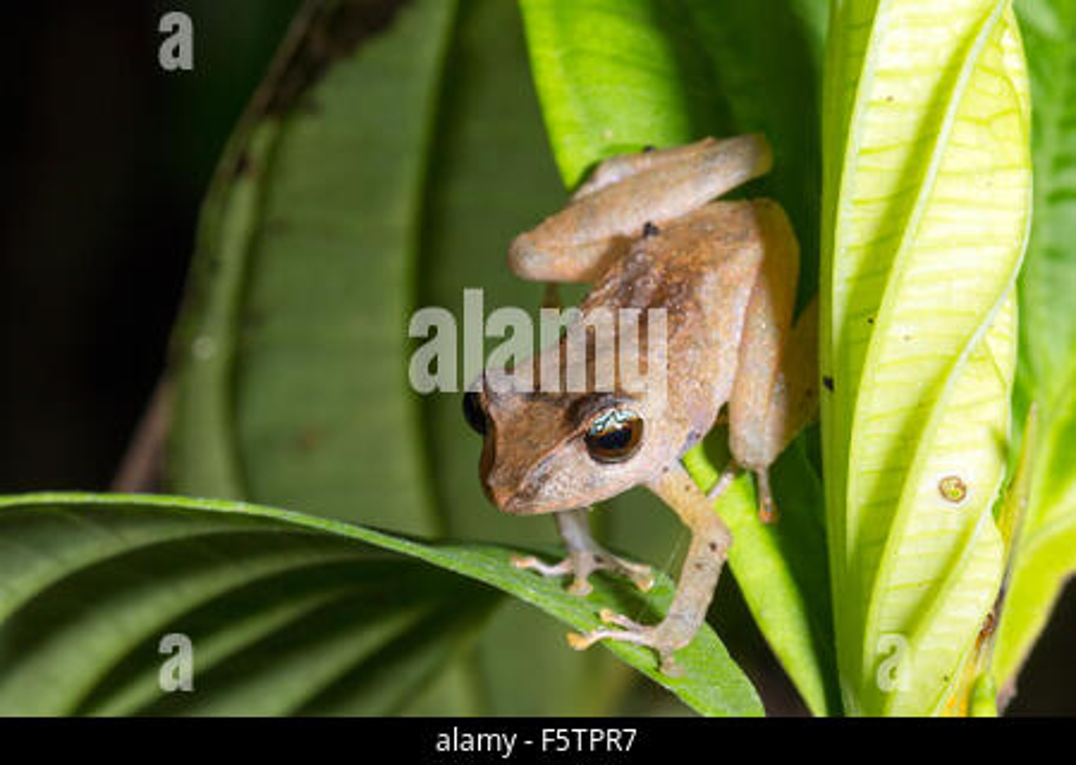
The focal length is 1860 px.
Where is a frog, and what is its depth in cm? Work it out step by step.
Position in the image: (704, 369)
Edges: (589, 646), (708, 139)
Size in pixels = √((708 − 589)² + (646 − 139)²) = 521 px
Real size ≈ 2.7 cm
Depth = focal length × real size / size in pixels = 1860 × 2.7 / 521 = 9.6 cm
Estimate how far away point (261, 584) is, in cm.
8.5
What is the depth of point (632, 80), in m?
0.09
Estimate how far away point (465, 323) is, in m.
0.11
